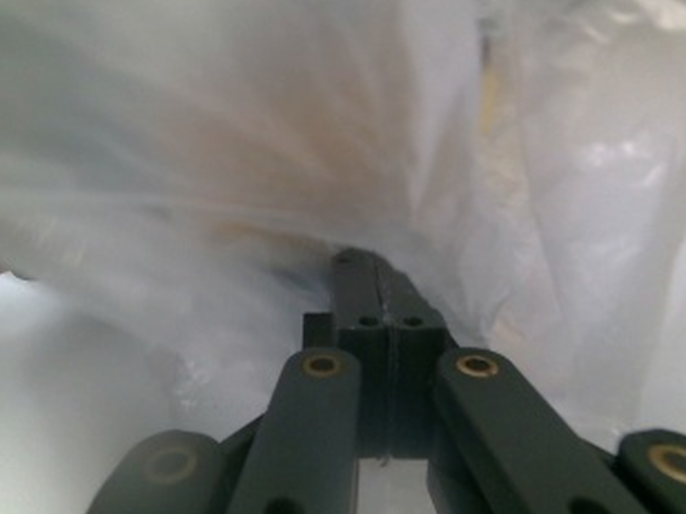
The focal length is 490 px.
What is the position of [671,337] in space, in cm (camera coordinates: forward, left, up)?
(18.0, -12.0, -2.9)

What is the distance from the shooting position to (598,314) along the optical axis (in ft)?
0.594

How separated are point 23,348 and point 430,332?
264 millimetres

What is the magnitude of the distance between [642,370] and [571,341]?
2.4 cm

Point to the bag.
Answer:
(190,134)

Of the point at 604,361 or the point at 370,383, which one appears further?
the point at 604,361

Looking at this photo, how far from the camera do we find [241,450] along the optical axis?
0.061 metres

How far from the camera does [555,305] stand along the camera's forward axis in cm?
18.3

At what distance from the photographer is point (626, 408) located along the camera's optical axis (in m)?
0.166

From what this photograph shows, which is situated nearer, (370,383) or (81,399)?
(370,383)

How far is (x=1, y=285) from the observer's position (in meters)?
0.302

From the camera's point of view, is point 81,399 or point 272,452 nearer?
point 272,452

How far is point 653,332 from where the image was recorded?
178 millimetres

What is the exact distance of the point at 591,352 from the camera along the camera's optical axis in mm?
176

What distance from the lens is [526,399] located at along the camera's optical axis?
0.063 metres

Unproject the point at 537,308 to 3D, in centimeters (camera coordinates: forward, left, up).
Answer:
(18.2, -7.2, -1.9)

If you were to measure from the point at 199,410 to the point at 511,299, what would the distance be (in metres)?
0.130

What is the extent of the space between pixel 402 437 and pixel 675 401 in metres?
0.138
